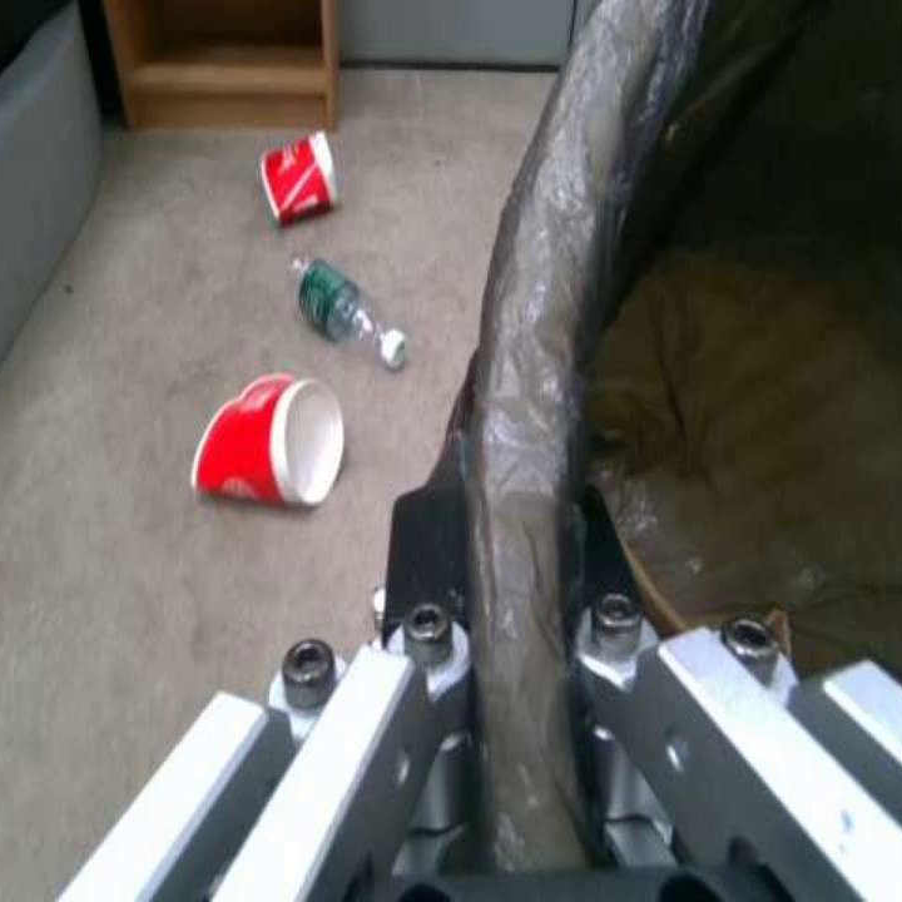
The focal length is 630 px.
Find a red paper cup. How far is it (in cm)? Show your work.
Position in the image: (269, 449)
Opposite edges: (207, 427), (342, 450)
Span in pixels = √((342 − 207)² + (450 − 427)²) = 137 px
True span ≈ 13.8 cm
Depth = focal length × true span ÷ span in pixels = 630 × 13.8 ÷ 137 = 63.5 cm
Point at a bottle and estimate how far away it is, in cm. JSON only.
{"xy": [336, 311], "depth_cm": 78.6}
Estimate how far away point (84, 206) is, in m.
0.92
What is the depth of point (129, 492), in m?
0.62
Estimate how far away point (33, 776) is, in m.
0.44
